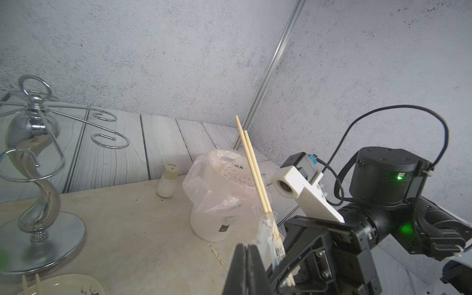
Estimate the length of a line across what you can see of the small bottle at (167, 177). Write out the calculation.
Physical size ≈ 12.1 cm
Endpoints: (163, 197), (170, 164)
Size in the image = sqrt((170 - 163)^2 + (197 - 164)^2) = 34 px
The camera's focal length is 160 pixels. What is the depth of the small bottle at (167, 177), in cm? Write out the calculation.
Depth = focal length * physical size / size in the image = 160 * 12.1 / 34 = 56.9 cm
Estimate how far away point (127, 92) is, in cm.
47.0
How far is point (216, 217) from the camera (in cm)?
43.4
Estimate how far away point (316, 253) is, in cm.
17.0
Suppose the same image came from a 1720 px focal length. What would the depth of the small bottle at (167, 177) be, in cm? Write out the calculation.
Depth = focal length * physical size / size in the image = 1720 * 12.1 / 34 = 612.1 cm
